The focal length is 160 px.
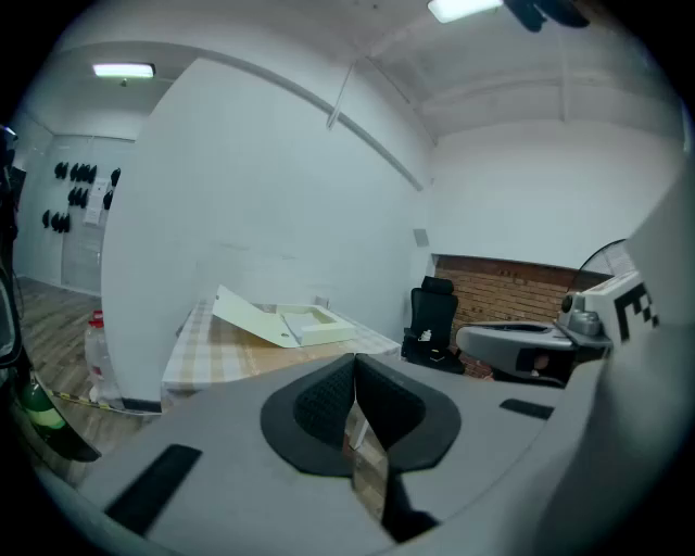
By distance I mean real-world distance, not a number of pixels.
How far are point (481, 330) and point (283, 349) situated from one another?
1.675 ft

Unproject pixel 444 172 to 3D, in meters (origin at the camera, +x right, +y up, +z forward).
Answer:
(1.131, 1.243, 1.602)

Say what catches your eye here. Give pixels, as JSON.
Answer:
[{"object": "box", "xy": [316, 323]}]

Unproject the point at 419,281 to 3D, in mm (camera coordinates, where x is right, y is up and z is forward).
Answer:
(772, -63, 1727)

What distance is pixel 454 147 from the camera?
1497mm

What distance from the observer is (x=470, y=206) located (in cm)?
137.9

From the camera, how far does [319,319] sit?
2.535 ft

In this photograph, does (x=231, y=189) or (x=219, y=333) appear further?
(x=231, y=189)

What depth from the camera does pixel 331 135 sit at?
0.929 meters

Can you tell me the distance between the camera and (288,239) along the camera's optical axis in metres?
0.893

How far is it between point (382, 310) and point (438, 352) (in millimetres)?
690

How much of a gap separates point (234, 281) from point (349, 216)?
84.3 centimetres

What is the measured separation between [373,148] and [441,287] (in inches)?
58.52

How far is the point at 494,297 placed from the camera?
1.297 metres

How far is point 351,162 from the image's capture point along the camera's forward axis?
1.066 meters

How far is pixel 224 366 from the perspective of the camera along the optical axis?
30.9 cm

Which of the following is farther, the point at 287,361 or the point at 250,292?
the point at 250,292

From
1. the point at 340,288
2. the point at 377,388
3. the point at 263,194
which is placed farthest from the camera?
the point at 340,288
